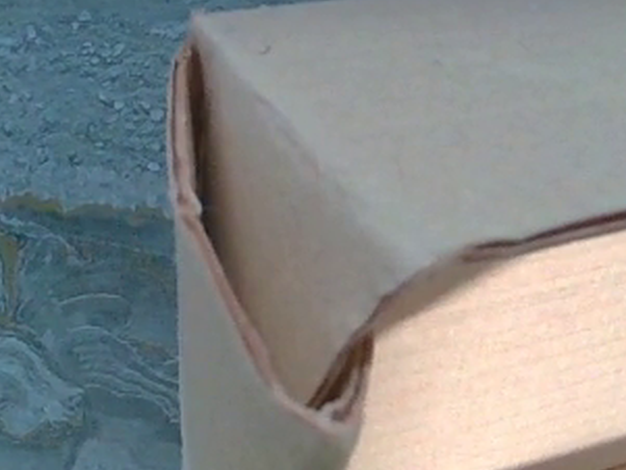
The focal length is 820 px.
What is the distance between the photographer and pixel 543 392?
13.0 cm

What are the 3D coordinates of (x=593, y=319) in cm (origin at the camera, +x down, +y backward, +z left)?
(1.2, -12.3, -4.0)

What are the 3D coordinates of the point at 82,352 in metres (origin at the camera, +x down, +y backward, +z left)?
(0.027, -0.181, 0.053)

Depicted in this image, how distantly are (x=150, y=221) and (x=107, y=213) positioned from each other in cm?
1.1

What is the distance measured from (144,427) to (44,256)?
4.6cm

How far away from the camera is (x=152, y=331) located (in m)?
0.184

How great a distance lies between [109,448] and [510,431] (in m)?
0.089

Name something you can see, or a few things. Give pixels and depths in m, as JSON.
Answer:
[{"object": "paper box", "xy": [541, 150], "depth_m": 0.062}]

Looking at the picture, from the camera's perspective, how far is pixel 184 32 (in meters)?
0.206

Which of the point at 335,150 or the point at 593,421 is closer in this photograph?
the point at 335,150

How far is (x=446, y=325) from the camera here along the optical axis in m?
0.112

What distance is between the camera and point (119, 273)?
0.613 ft

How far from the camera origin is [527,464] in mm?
143

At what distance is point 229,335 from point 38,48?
0.160 m

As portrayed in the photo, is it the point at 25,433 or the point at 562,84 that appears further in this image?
the point at 25,433

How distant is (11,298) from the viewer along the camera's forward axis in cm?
18.1

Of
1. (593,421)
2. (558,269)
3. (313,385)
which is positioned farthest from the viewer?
(593,421)

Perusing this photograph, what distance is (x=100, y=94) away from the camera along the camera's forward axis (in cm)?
19.8
